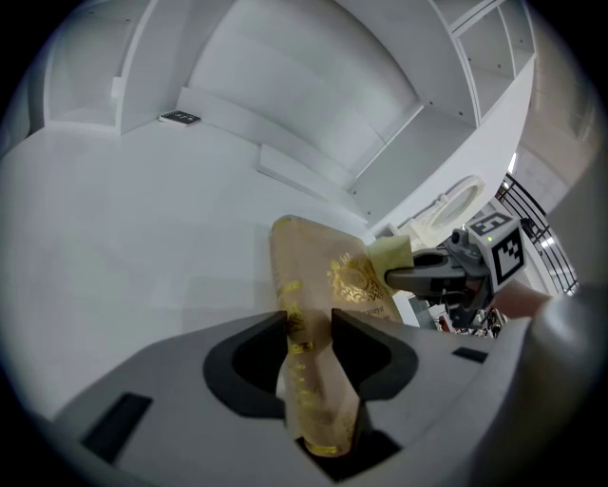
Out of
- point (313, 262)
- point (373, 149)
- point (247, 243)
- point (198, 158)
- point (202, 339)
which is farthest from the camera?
point (373, 149)

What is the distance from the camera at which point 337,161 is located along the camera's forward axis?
514 mm

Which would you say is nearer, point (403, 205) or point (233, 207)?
point (233, 207)

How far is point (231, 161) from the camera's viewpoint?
0.808ft

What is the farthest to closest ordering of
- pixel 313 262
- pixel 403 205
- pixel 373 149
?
pixel 373 149, pixel 403 205, pixel 313 262

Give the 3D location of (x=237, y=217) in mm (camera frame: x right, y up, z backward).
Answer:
(-93, 33, -176)

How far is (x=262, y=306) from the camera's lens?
0.128 metres

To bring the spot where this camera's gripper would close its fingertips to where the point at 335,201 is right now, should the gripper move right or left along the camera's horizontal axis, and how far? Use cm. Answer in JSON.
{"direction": "right", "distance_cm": 7.5}

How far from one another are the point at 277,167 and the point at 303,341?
0.341 meters

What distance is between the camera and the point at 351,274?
162 millimetres

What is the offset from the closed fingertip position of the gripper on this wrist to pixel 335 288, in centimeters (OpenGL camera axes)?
(1.9, 0.8, -2.4)

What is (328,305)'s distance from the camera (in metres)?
0.127

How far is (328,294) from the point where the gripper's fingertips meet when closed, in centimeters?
2.4

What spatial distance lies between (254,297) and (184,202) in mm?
141

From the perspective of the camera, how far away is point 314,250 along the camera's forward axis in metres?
0.153

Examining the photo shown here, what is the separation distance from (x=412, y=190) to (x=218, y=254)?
522 mm

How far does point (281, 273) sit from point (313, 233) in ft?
0.211

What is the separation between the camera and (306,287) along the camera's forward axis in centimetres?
11.7

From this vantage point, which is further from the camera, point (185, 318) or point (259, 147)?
point (259, 147)

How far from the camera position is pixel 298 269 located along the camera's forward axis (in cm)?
12.6

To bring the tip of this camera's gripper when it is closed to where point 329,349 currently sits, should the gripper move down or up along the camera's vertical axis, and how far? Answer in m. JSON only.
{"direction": "down", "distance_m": 0.032}

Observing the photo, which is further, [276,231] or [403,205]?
[403,205]

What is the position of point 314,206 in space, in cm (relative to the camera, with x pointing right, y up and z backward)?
(1.7, 8.4, -33.2)

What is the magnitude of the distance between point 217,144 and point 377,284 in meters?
0.420

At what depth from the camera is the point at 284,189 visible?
0.968ft

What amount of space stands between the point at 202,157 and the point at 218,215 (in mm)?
150

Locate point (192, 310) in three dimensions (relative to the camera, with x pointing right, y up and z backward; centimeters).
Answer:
(-9.3, -5.5, -9.0)
